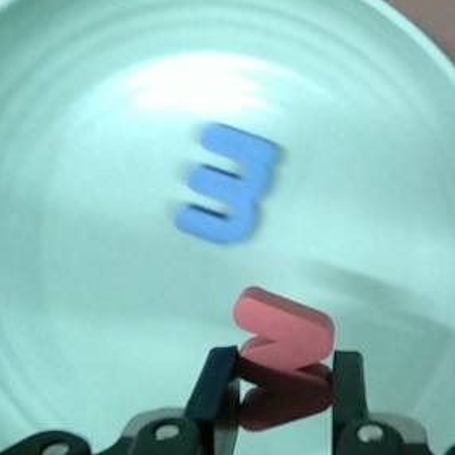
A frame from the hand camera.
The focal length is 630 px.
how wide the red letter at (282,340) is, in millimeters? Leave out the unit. 21
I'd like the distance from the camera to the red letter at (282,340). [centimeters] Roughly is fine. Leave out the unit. 15
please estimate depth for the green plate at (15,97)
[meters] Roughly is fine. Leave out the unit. 0.20
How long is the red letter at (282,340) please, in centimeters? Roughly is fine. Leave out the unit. 3
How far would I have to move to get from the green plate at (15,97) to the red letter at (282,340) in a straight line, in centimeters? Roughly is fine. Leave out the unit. 12
